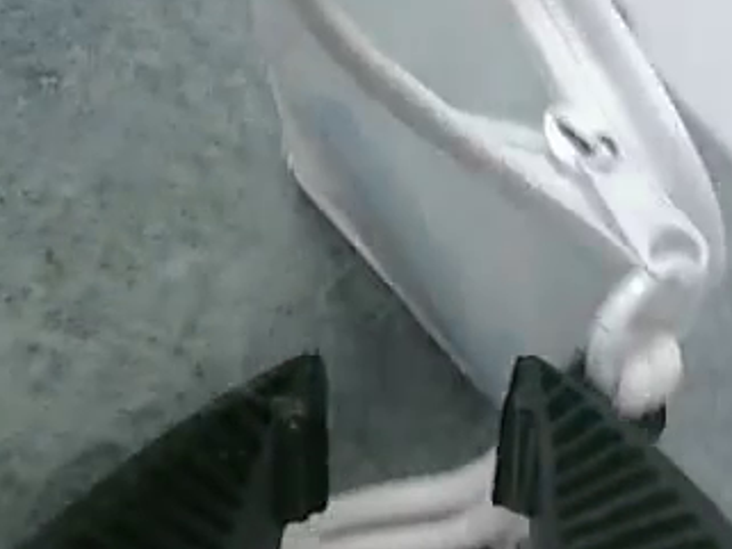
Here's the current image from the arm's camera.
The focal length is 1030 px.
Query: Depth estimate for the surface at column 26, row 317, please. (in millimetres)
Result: 272 millimetres
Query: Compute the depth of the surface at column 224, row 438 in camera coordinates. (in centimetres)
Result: 11.2 centimetres
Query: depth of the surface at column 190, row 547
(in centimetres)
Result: 9.6 centimetres
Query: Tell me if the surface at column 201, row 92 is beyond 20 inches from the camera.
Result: no
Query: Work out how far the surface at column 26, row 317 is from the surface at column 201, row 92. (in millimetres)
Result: 104 millimetres
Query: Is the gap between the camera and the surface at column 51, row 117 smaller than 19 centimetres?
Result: no
